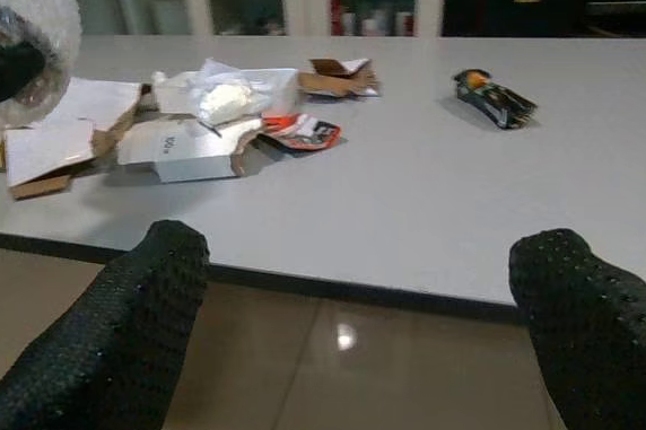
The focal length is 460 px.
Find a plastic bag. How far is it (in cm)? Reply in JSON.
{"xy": [224, 96], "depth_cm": 41.0}
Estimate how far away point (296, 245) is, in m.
0.312
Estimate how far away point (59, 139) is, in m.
0.417
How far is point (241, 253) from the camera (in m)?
0.307
